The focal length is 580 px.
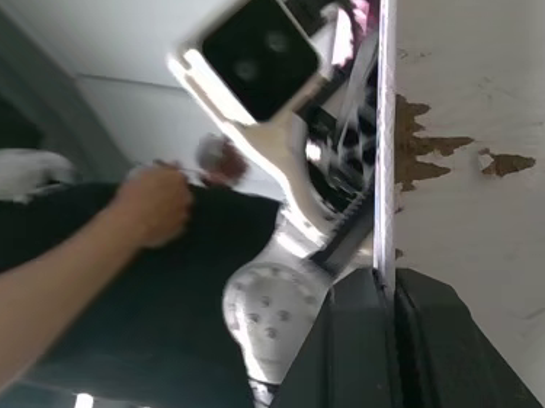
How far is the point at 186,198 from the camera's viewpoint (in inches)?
32.79

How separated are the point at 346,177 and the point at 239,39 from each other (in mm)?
71

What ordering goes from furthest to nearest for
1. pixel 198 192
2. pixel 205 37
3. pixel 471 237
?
pixel 198 192 > pixel 205 37 > pixel 471 237

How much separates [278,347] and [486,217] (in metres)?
0.211

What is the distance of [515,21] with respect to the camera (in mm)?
118

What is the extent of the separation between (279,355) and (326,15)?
17.4 cm

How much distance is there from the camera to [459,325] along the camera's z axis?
0.239 ft

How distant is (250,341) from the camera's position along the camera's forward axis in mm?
313

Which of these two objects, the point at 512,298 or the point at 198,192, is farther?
the point at 198,192

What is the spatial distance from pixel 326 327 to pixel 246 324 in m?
0.242

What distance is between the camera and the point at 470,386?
0.212 ft

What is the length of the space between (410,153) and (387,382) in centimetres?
5.9

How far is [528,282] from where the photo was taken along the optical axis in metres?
0.115

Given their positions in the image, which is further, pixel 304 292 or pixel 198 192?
pixel 198 192

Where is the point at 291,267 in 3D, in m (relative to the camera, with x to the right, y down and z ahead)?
(0.010, 0.033, 0.298)

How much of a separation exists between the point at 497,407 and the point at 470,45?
80mm

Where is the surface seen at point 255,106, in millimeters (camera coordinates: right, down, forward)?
(-6, -38, 232)

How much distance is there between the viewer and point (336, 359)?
6.9 centimetres

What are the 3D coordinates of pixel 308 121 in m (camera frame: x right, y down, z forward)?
(0.015, -0.033, 0.228)

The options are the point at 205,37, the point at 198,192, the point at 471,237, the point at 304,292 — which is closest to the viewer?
the point at 471,237

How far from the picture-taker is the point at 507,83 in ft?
0.382

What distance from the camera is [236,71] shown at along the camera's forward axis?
231mm

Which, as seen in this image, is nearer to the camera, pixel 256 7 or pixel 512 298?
pixel 512 298
